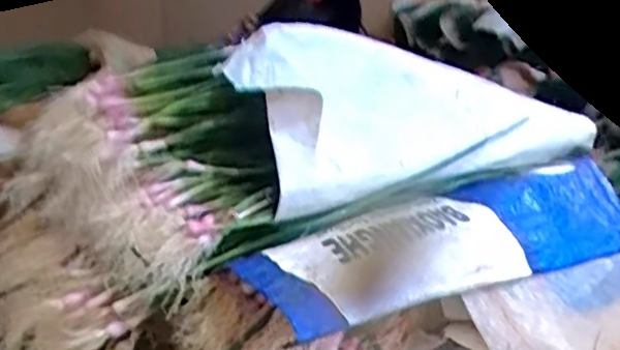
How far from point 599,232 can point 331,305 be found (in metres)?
0.402

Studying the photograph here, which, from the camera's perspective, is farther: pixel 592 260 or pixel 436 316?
pixel 592 260

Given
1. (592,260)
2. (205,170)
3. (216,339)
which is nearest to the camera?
(216,339)

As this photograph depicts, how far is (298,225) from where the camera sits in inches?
25.82

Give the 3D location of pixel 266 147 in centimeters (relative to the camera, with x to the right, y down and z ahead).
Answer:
(-4.4, -2.7, 64.7)

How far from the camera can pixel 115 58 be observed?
167.5 cm

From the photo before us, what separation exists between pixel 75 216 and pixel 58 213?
3.9cm

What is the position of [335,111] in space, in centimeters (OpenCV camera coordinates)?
(2.5, -6.2, 63.2)

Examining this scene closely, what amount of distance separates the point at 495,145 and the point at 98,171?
0.440 metres

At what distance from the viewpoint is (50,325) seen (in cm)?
61.9

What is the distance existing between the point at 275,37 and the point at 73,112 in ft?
0.777

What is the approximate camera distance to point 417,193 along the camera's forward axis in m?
0.693

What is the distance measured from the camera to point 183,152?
2.229ft

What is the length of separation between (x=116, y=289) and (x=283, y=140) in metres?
0.213

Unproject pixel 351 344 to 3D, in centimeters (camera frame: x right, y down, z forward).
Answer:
(4.0, 15.9, 61.0)

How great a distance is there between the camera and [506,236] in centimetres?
66.3

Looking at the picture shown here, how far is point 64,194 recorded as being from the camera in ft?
2.253

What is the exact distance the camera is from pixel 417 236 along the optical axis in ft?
2.011

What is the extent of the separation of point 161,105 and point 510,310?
413 millimetres

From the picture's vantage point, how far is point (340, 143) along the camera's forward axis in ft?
2.120

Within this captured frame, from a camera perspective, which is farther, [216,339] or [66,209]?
[66,209]

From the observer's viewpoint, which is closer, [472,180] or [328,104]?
[328,104]

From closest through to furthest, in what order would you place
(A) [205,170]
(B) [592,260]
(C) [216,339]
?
(C) [216,339], (A) [205,170], (B) [592,260]
